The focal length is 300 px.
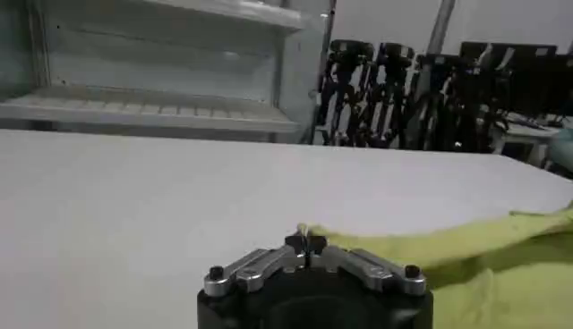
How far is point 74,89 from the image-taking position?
42.86 inches

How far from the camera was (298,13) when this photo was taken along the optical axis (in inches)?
39.04

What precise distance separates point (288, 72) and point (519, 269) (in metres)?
1.04

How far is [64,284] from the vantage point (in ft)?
0.72

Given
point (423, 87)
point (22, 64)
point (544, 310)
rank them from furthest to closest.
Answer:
point (423, 87)
point (22, 64)
point (544, 310)

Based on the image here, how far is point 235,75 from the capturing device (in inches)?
51.98

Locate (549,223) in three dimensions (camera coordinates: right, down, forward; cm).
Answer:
(30.4, 6.4, 34.1)

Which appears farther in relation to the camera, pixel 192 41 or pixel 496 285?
pixel 192 41

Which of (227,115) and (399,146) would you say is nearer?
(227,115)

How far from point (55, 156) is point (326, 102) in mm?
1098

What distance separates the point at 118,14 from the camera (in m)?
1.11

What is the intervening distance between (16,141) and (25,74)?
811 mm

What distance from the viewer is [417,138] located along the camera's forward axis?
156.1cm

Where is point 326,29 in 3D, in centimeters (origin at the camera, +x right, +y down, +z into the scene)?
(12.1, -43.2, 91.3)

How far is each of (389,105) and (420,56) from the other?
14.66 inches

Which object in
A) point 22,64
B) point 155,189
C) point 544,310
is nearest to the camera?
point 544,310

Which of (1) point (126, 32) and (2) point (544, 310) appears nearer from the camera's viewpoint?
(2) point (544, 310)

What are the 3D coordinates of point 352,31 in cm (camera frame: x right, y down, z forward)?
(35.9, -75.5, 162.7)

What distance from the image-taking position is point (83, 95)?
3.408 ft

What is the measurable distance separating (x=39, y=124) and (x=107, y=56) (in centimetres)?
35.9

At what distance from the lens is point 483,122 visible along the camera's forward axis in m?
1.49

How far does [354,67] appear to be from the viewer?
1.20m

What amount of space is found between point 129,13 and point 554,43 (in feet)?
9.09
